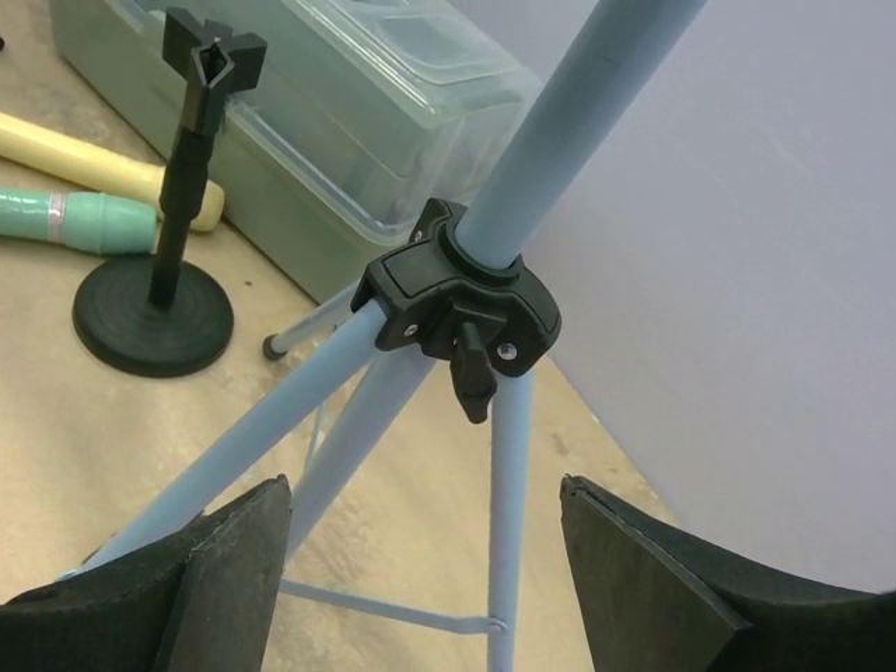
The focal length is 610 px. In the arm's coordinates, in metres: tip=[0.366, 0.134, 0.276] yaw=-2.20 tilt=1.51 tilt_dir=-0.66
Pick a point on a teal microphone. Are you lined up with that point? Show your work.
Teal microphone: at (95, 223)
Spot straight below the gripper: below the image
Error right in the image ≈ -0.162 m
Error up in the image ≈ 0.297 m
Image right, in the arm's axes = (cos(yaw), sin(yaw)) = (cos(-2.20), sin(-2.20)) = (-0.589, -0.808)
Image up, in the arm's axes = (-sin(yaw), cos(yaw)) = (0.808, -0.589)
Move = error right · image right + error up · image up = -0.162 · (-0.589, -0.808) + 0.297 · (0.808, -0.589) = (0.335, -0.044) m
Goal = tip + move = (0.366, 0.134) + (0.335, -0.044) = (0.701, 0.090) m
Distance to move = √(0.335² + (-0.044)²) = 0.338 m
Lined up (within 0.02 m)? 0.338 ≥ 0.02, so no
